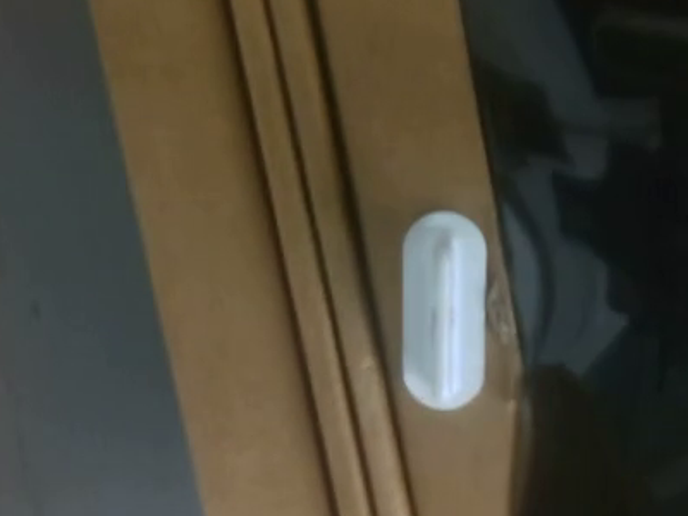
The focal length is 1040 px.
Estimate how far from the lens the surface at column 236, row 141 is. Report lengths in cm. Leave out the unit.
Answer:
21.0
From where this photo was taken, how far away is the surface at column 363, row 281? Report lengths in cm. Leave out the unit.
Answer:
21.0
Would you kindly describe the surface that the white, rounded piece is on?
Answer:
It is on a brown frame beside a dark, glossy, reflective panel.
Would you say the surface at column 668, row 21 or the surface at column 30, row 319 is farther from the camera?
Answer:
surface at column 30, row 319
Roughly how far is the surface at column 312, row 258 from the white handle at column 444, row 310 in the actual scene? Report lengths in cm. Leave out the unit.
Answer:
2.9
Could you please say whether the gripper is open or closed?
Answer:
No gripper can be seen in this photo, so I can't tell whether it is open or closed.
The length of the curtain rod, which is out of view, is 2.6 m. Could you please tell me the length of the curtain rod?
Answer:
2.6 m
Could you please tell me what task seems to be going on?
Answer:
Possibly opening a door or window
